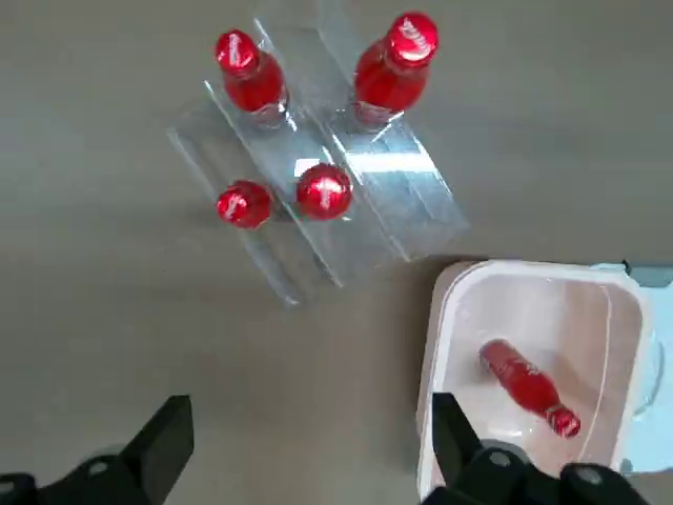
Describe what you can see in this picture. Small red bottles with shiny red caps stand in and around a clear plastic holder on a grayish surface, while another lies in a pale bin near your black gripper fingers.
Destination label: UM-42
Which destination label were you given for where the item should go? UM-42
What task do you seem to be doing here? Moving red bottles into a bin
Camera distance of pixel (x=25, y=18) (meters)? about 0.515 metres
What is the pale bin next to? The pale bin is next to a light blue object on its right.
